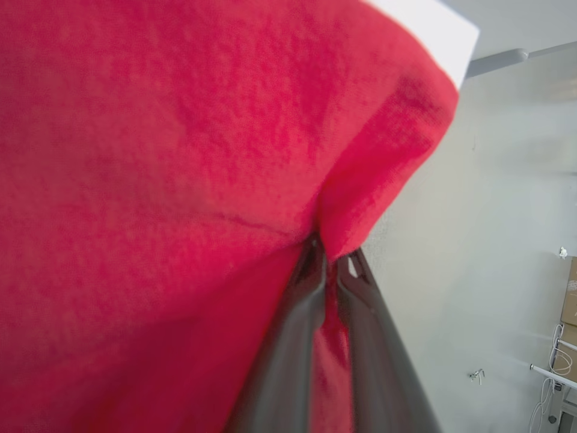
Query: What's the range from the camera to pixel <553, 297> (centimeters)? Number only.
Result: 195.8
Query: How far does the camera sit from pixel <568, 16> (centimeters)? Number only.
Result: 46.4
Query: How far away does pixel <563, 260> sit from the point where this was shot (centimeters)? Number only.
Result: 200.0
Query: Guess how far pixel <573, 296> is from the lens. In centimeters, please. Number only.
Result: 205.0
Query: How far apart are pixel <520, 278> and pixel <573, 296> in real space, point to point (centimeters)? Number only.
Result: 101.6
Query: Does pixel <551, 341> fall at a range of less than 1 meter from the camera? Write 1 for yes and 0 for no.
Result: 0
